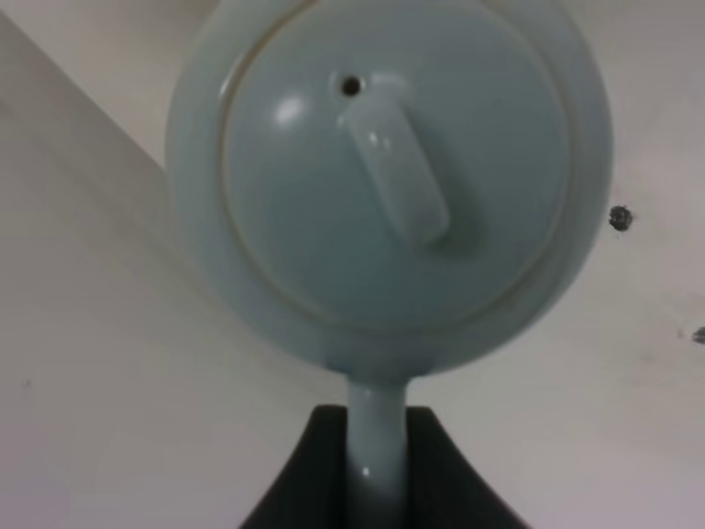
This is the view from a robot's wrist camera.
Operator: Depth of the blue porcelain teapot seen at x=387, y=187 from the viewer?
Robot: 4 inches
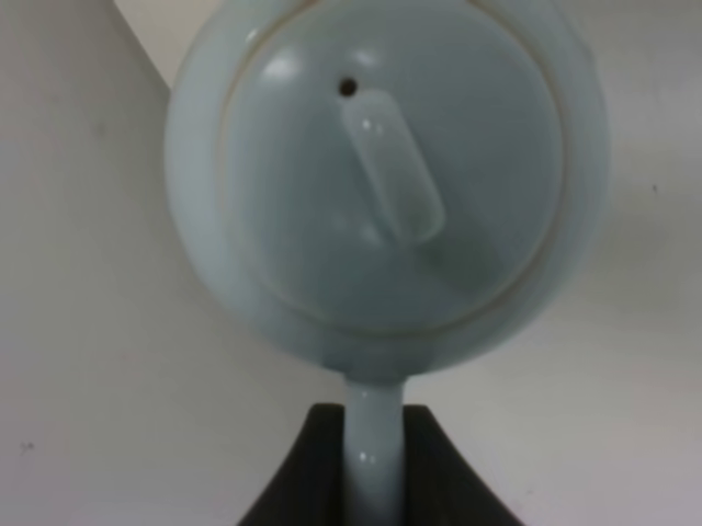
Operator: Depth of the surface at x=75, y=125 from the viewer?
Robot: 12 inches
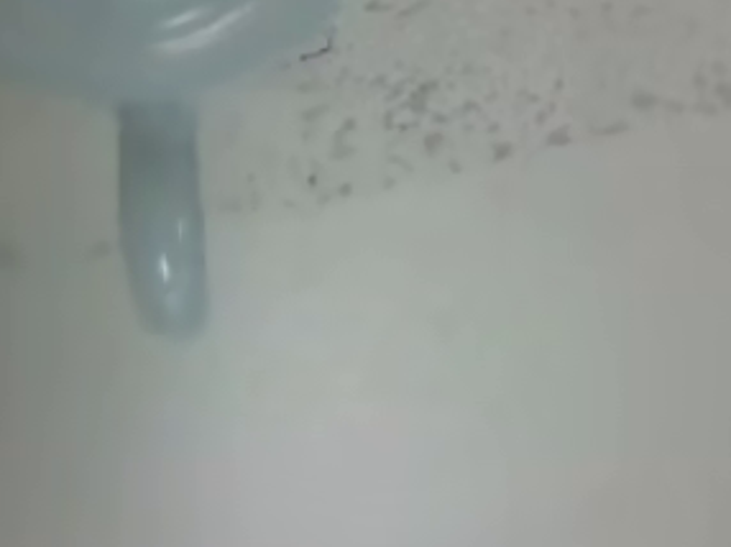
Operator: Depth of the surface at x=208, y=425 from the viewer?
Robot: 11 inches
